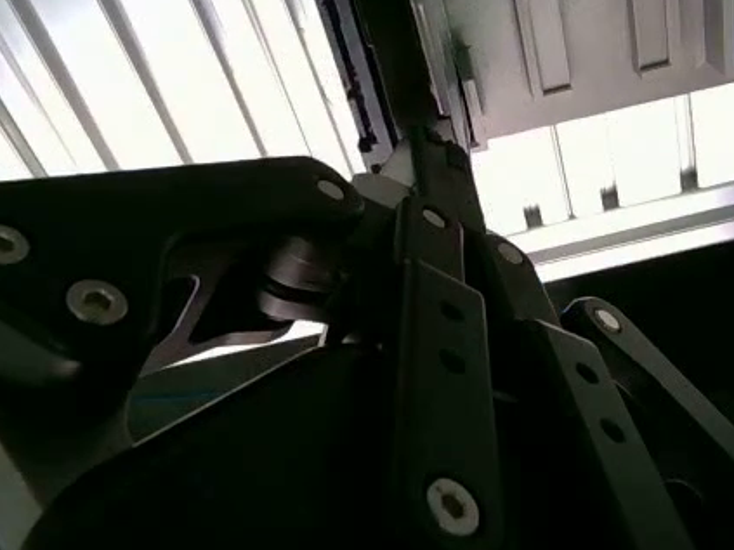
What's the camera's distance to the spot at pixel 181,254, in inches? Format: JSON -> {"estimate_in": 3.6}
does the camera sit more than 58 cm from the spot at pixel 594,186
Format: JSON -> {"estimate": false}
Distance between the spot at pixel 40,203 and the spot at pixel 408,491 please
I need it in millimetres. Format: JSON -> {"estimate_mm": 54}
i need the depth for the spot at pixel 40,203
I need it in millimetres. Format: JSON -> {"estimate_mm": 82}
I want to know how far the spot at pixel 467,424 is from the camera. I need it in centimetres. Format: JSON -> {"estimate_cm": 7.7}
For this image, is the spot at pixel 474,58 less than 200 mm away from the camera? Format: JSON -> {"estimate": false}
